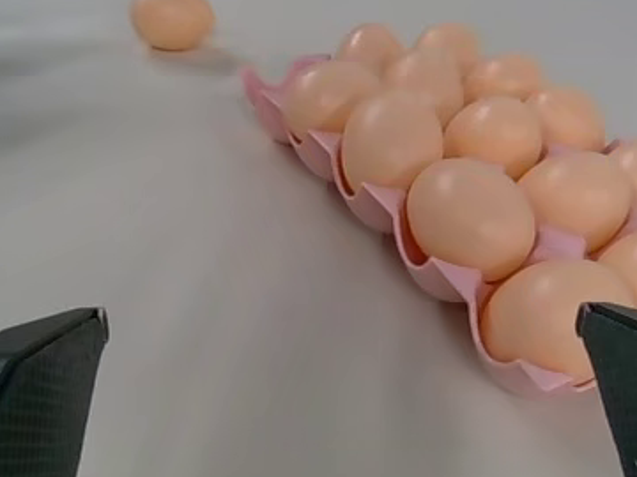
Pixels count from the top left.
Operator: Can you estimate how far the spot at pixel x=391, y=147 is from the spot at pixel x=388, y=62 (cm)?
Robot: 9.8 cm.
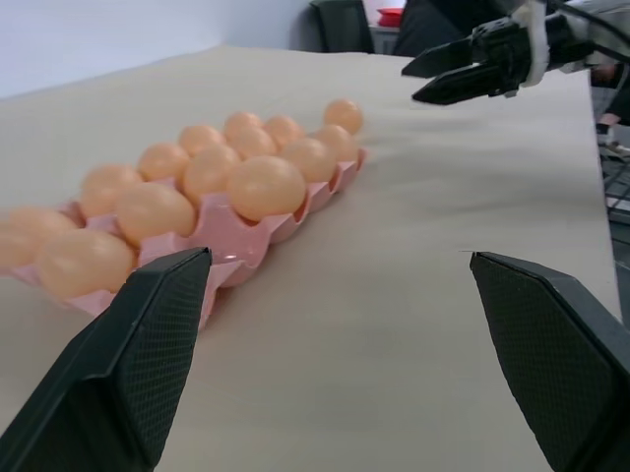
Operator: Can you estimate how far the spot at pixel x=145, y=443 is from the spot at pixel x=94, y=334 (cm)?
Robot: 2.1 cm.
